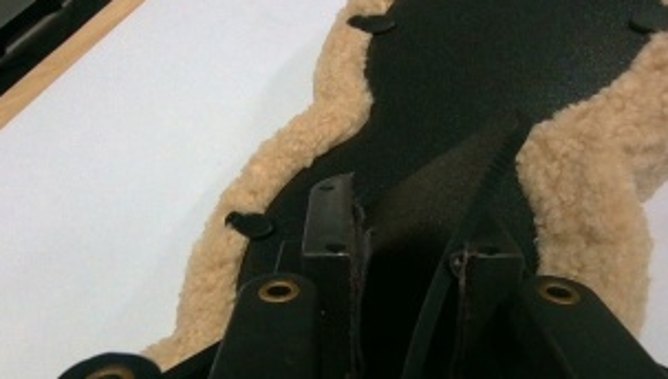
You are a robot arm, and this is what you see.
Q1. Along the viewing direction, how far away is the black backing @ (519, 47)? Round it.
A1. 6 inches.

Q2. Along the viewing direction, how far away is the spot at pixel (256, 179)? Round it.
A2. 6 inches.

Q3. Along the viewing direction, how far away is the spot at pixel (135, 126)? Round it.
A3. 11 inches.

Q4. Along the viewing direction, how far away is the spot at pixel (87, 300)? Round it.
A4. 9 inches.

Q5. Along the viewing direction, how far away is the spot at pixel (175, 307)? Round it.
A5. 8 inches.

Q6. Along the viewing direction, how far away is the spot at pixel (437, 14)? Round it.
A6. 7 inches.

